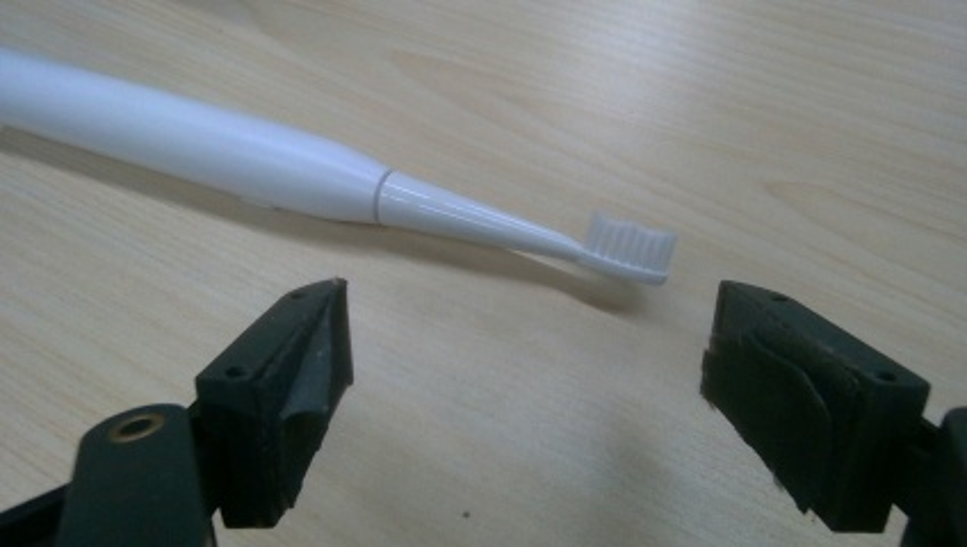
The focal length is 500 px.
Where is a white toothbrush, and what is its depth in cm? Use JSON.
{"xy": [293, 172], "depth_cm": 14.7}
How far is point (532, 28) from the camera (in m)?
0.206
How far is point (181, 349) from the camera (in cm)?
13.8
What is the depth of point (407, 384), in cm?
13.4
